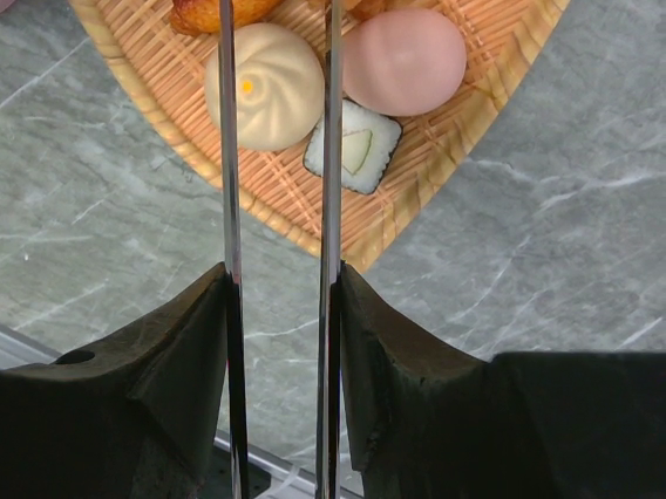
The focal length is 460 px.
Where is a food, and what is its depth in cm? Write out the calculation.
Position in the image: (403, 56)
Edges: (405, 9), (405, 115)
Span in pixels = 115 - 9 = 106 px
True span ≈ 4.4 cm
Depth = focal length · true span / span in pixels = 460 · 4.4 / 106 = 19.1 cm
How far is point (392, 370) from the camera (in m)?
0.066
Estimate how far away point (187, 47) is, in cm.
22.8
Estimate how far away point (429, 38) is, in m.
0.189
